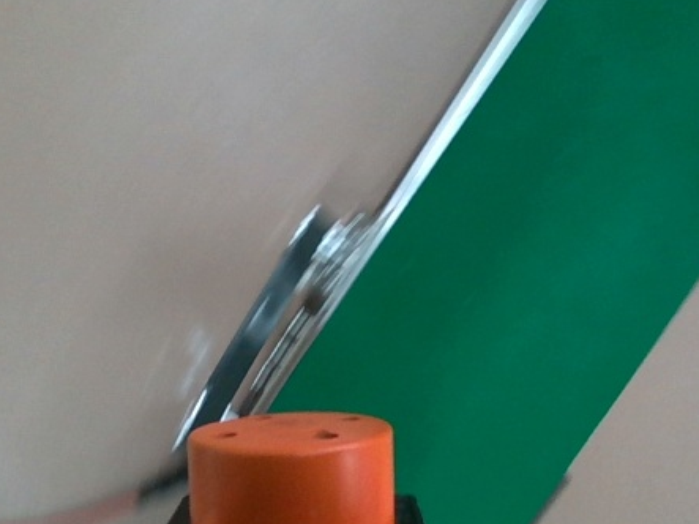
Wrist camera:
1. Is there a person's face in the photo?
No, there is no face in the photo.
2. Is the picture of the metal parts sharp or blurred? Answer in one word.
Blurred
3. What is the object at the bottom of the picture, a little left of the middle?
An orange cylinder with small holes on top
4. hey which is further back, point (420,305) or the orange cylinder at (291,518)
point (420,305)
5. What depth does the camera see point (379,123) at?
13.0 in
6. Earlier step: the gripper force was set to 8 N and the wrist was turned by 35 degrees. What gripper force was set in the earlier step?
8 N
